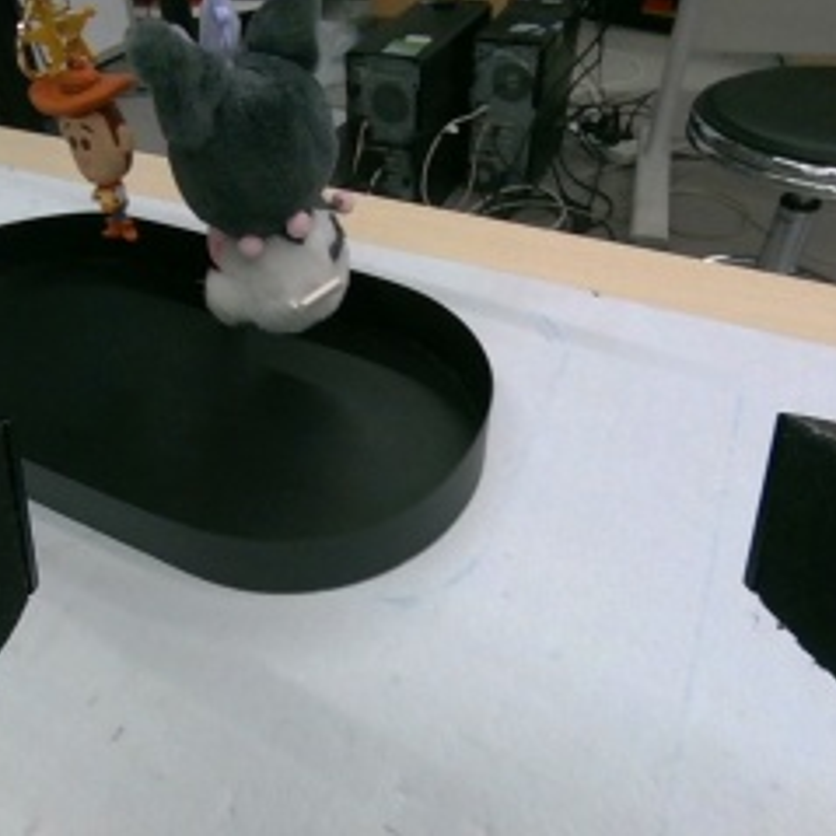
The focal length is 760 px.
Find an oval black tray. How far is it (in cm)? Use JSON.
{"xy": [267, 456], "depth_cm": 30.6}
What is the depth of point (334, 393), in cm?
32.9
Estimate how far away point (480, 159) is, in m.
1.728
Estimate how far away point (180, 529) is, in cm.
25.1
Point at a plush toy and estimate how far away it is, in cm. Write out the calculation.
Pixel: (239, 99)
Endpoints: (175, 179), (334, 157)
Size in the image = √((334 − 175)² + (179 − 157)²) = 161 px
True size ≈ 6.0 cm
Depth = focal length × true size / size in the image = 760 × 6.0 / 161 = 28.3 cm
